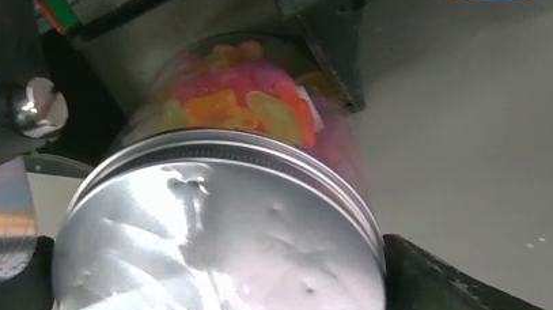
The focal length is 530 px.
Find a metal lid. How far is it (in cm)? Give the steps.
Location: (219, 282)
Opposite edges: (53, 273), (381, 273)
Size in the image = 381 − 53 = 328 px
Real size ≈ 7.9 cm
Distance from the camera = focal length × real size ÷ size in the image = 530 × 7.9 ÷ 328 = 12.8 cm
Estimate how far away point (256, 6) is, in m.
0.194
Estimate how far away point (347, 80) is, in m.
0.165
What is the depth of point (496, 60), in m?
0.193
